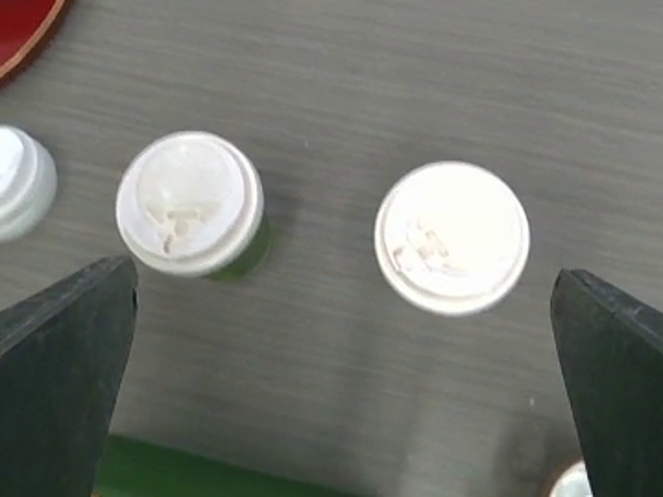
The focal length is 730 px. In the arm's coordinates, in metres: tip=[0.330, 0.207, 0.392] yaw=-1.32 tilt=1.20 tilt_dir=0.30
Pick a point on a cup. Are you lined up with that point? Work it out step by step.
Cup: pixel (192, 220)
Spot straight below the gripper: (409, 394)
Error right in the image ≈ -0.124 m
Error up in the image ≈ 0.094 m
Image right, in the arm's axes = (cos(yaw), sin(yaw)) = (cos(-1.32), sin(-1.32)) = (0.248, -0.969)
Image up, in the arm's axes = (-sin(yaw), cos(yaw)) = (0.969, 0.248)
Move = error right × image right + error up × image up = -0.124 × (0.248, -0.969) + 0.094 × (0.969, 0.248) = (0.060, 0.143) m
Target = tip + move = (0.330, 0.207) + (0.060, 0.143) = (0.390, 0.350) m
Length of the move = √(0.060² + 0.143²) = 0.155 m
Lined up (within 0.02 m)? 0.155 ≥ 0.02, so no
